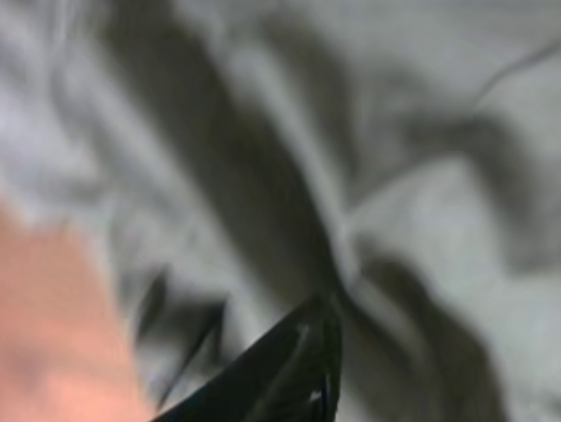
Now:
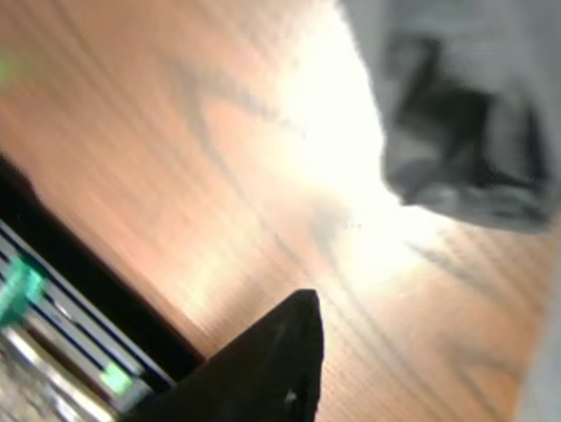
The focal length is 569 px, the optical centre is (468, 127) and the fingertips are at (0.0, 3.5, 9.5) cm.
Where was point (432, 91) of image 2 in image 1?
[167, 309]
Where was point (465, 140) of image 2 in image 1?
[203, 341]
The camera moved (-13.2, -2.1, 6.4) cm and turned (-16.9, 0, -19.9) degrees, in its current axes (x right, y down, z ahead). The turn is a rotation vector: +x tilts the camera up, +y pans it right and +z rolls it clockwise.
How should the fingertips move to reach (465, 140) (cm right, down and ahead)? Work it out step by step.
Same point in image 1: (203, 341)
Lens distortion: small
Without the rotation = (203, 341) rotated by (16.9, 0, 19.9) degrees = (187, 71)
Disparity in x = 187 − 465 = -278 px
Pixels from centre = 187 − 468 = -281 px
Depth = (focal length × move right − pixels from centre × move ahead) ÷ disparity = (569 × (-13.2) − (-281) × 6.4) ÷ (-278) = (-7510.8 − (-1798.4)) ÷ (-278) = -5712.4 ÷ (-278) = 20.5 cm
Right of the camera = (x − centre x) × depth ÷ focal length = (465 − 468) × 20.5 ÷ 569 = -0.1 cm
Down from the camera = (y − centre y) × depth ÷ focal length = (140 − 127) × 20.5 ÷ 569 = 0.5 cm
Offset = (right, down, depth) − fingertips = (-0.1, 0.5, 20.5) − (0.0, 3.5, 9.5) = (-0.1, -3.0, 11.0) cm
Between the fingers? no
